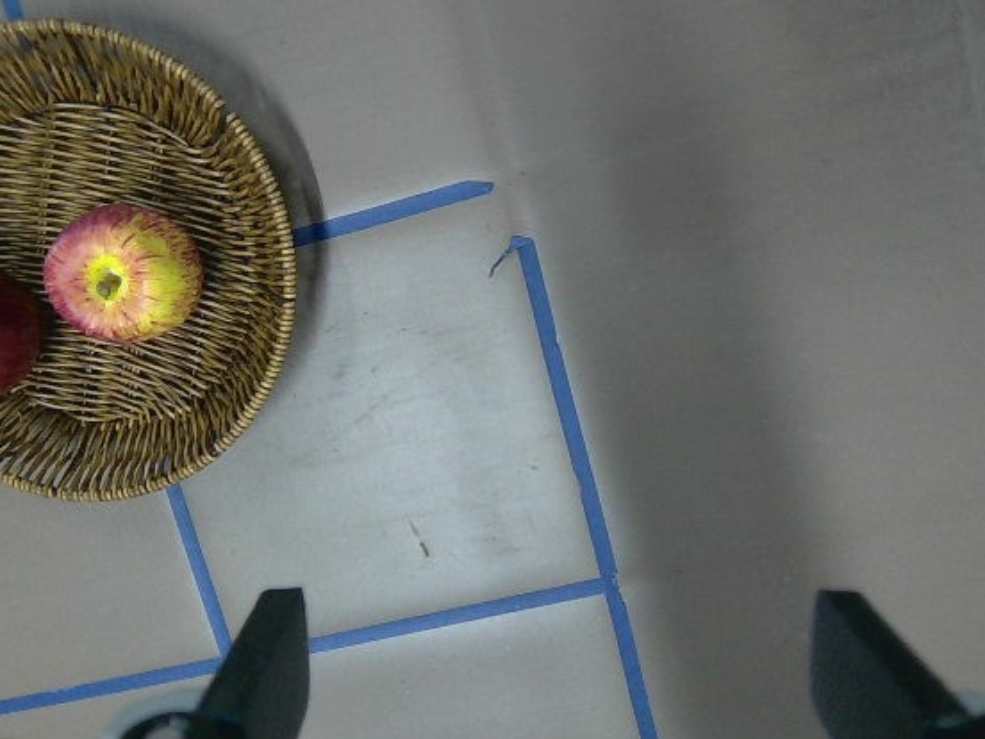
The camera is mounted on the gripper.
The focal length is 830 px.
### Give me the depth of the wicker basket. [cm]
42.1

### Ignore everything else; how wide is the apple at 122,268 in cm?
6.9

